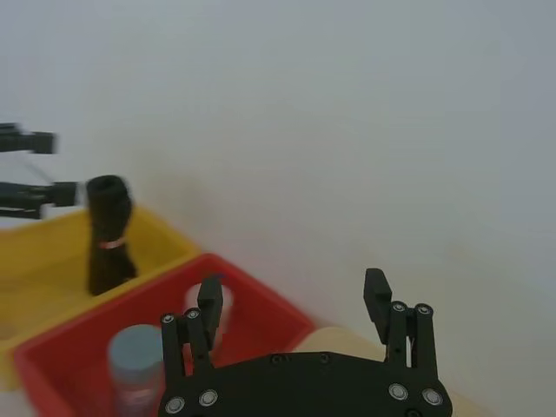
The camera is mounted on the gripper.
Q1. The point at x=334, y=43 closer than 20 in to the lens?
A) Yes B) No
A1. A

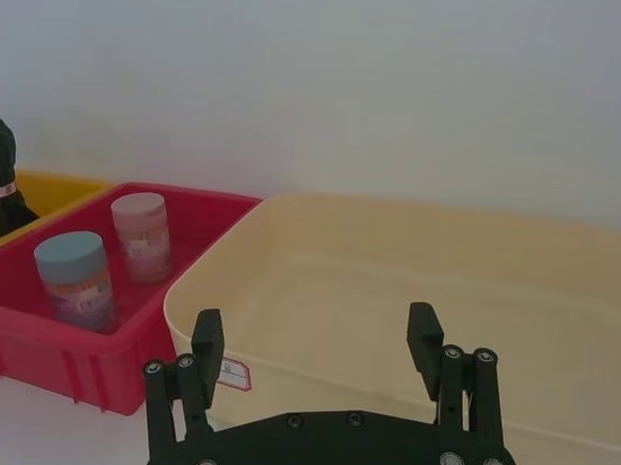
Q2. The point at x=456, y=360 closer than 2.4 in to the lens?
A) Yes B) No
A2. B

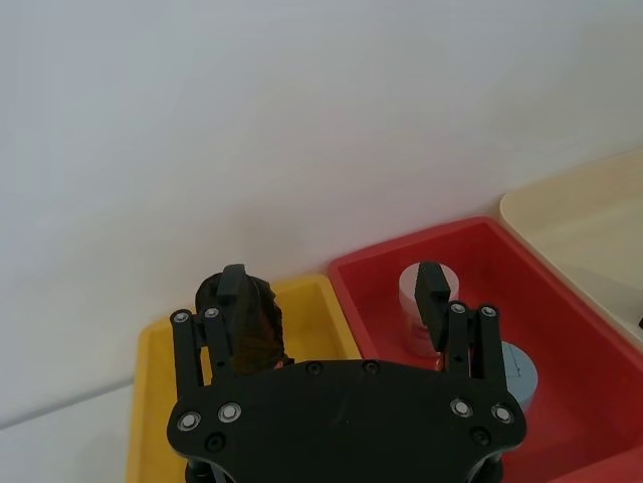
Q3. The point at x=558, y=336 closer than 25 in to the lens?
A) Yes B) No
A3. A

